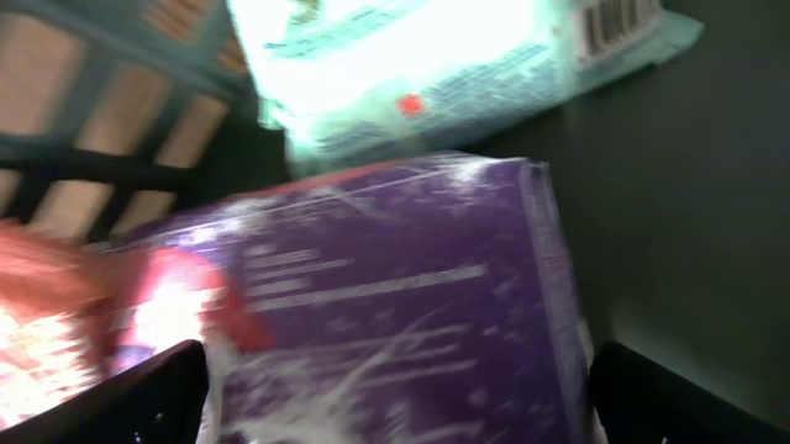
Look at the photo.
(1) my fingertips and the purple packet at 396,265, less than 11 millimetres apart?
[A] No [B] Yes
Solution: [A]
